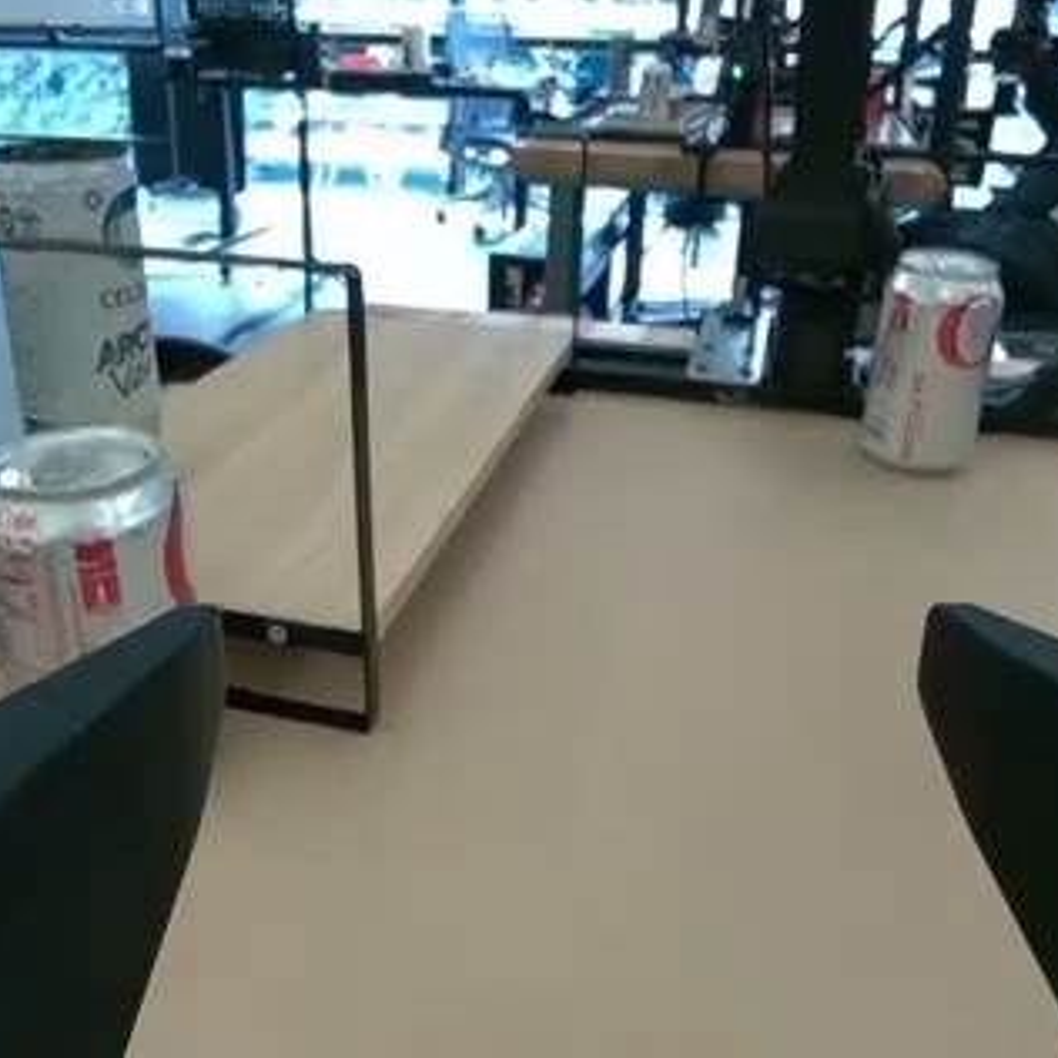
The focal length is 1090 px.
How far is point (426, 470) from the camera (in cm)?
58.5
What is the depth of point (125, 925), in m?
0.08
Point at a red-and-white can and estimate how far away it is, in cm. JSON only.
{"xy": [939, 323], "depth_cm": 63.4}
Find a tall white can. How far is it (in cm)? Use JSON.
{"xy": [58, 182], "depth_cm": 42.6}
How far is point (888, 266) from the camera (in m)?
0.71
